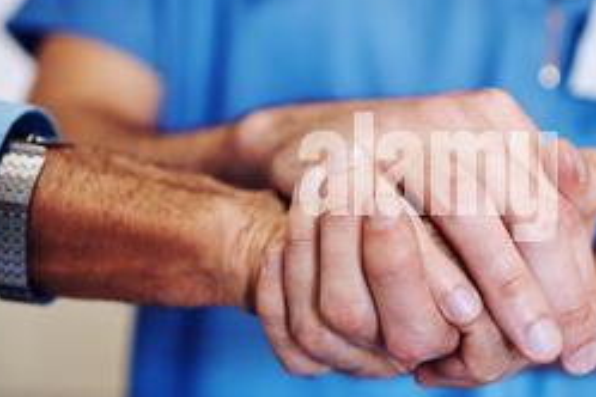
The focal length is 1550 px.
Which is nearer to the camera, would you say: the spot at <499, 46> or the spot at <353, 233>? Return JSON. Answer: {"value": "spot at <353, 233>"}
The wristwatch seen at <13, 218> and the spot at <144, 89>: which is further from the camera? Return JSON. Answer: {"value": "spot at <144, 89>"}
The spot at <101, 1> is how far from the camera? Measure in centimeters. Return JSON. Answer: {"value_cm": 92}
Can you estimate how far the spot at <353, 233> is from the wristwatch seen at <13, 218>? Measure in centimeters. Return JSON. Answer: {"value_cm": 16}
